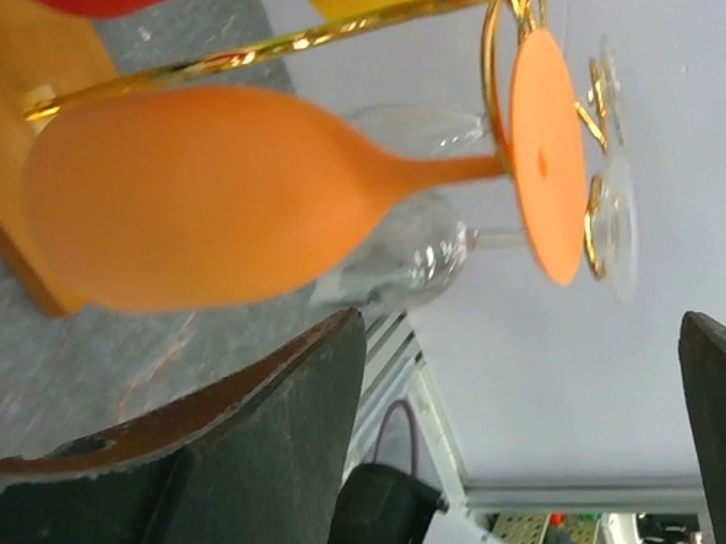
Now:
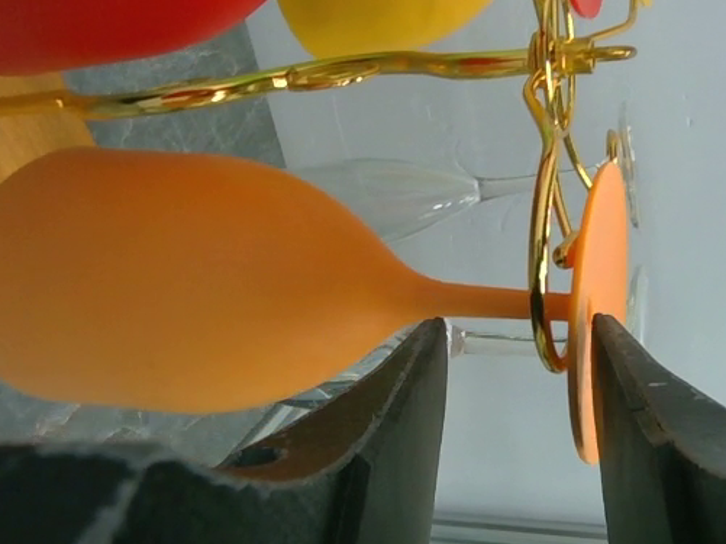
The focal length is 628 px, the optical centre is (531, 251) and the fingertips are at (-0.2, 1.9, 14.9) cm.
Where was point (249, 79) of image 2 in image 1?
[274, 42]
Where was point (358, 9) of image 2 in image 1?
out of view
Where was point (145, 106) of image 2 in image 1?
[191, 70]
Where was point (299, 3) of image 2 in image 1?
out of view
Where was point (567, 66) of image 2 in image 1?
out of view
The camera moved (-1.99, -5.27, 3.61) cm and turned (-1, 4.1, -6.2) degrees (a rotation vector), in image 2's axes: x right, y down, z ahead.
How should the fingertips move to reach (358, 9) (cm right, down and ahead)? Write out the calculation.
In image 1: out of view, so can't triangulate
Estimated depth ≈ 28.7 cm
Right of the camera = (x − centre x) × depth ÷ focal length = (358 − 531) × 28.7 ÷ 628 = -7.9 cm
Down from the camera = (y − centre y) × depth ÷ focal length = (9 − 251) × 28.7 ÷ 628 = -11.1 cm
From the fingertips = (right, down, depth) − fingertips = (-7.9, -11.1, 28.7) − (-0.2, 1.9, 14.9) = (-7.7, -13.0, 13.8) cm
Between the fingers? no
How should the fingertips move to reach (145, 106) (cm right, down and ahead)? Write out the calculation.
In image 1: (191, 70)
Lens distortion: small
Corrected for the turn = (191, 70) rotated by (1, -4.1, 6.2) degrees = (152, 10)
Shift in y = 10 − 106 = -96 px
Pixels from centre = 10 − 251 = -241 px
Depth = (focal length × move down − pixels from centre × move ahead) ÷ shift = (628 × (-5.27) − (-241) × 3.61) ÷ (-96) = (-3309.56 − (-870.01)) ÷ (-96) = -2439.55 ÷ (-96) = 25.4 cm
Right of the camera ≈ -15.8 cm
Down from the camera ≈ -5.9 cm
From the fingertips = (right, down, depth) − fingertips = (-15.8, -5.9, 25.4) − (-0.2, 1.9, 14.9) = (-15.6, -7.8, 10.5) cm
Between the fingers? no
